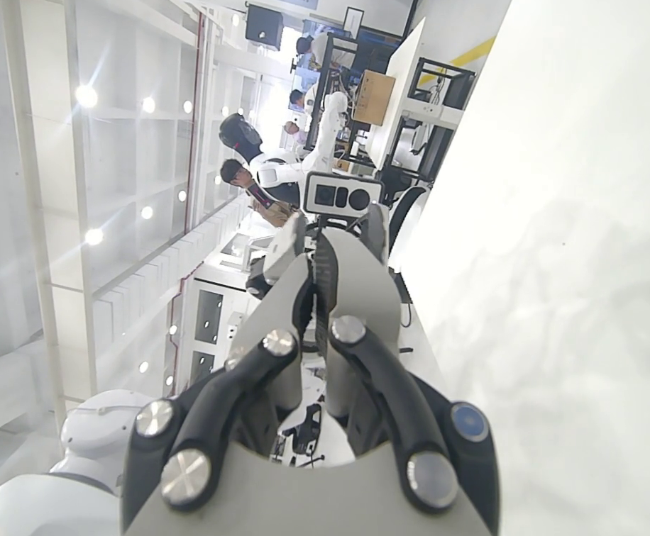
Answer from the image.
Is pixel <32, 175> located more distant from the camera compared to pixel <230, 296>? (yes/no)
No
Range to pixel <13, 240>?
3.06 metres
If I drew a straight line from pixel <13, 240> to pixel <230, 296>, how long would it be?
3.02 metres
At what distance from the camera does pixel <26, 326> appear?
3.41 metres
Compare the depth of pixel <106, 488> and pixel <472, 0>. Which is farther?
Pixel <472, 0>
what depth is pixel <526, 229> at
0.30 metres
